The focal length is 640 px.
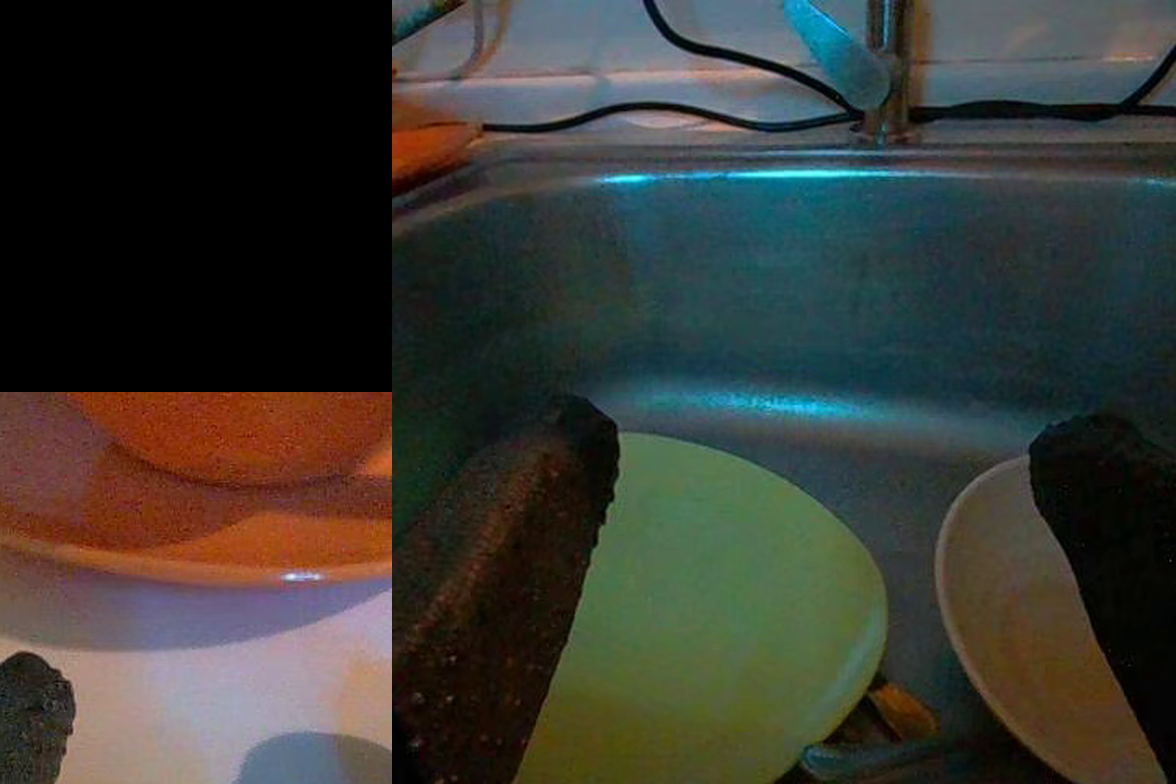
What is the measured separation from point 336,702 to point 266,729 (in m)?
0.016

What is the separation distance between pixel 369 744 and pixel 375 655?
2.4 centimetres

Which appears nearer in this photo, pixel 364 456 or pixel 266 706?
pixel 266 706

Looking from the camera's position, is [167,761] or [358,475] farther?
[358,475]

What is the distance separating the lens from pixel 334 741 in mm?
114

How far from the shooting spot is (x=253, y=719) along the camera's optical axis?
4.66 inches

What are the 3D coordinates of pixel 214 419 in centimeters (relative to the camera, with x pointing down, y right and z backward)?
(-3.3, 0.4, -12.9)

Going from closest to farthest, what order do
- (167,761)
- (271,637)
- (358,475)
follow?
(167,761) < (271,637) < (358,475)

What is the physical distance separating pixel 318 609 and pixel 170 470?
5.2 cm

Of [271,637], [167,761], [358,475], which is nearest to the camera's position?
[167,761]

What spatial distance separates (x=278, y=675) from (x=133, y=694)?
2.9 cm

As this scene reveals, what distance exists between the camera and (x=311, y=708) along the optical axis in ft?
0.394

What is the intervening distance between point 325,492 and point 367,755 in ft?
0.242

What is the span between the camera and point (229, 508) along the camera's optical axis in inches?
6.18

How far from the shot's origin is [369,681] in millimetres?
125

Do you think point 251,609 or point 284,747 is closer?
point 284,747

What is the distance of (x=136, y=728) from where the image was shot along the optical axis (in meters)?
0.117

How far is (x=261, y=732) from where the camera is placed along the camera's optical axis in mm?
116

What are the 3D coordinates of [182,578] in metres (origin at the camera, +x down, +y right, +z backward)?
(-0.002, -0.003, -0.128)

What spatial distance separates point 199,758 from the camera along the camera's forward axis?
112mm

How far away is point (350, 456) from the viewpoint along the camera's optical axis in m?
0.151

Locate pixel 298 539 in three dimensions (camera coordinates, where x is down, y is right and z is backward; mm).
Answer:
(-11, 24, -148)
